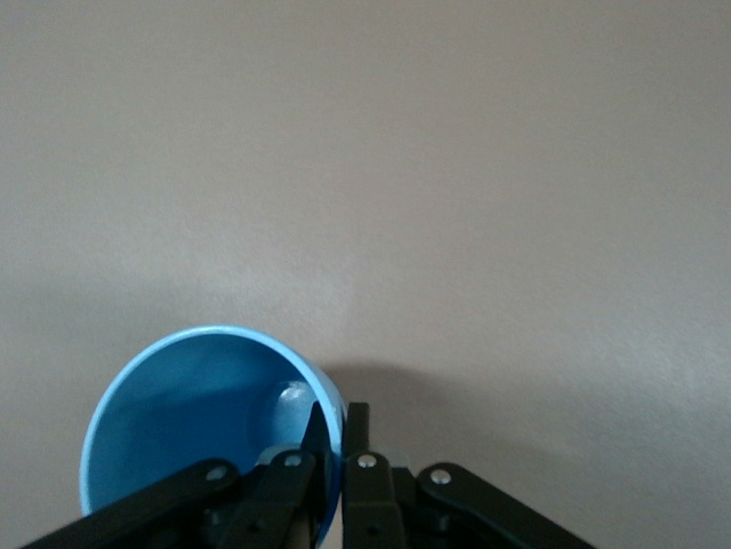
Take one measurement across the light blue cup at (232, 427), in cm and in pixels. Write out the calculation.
True span: about 7.6 cm
Edge pixels: (94, 413), (340, 439)
Span in pixels = sqrt((340 - 94)^2 + (439 - 413)^2) = 247 px
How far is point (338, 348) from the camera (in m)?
0.240
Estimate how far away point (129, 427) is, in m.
0.142
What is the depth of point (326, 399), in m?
0.135
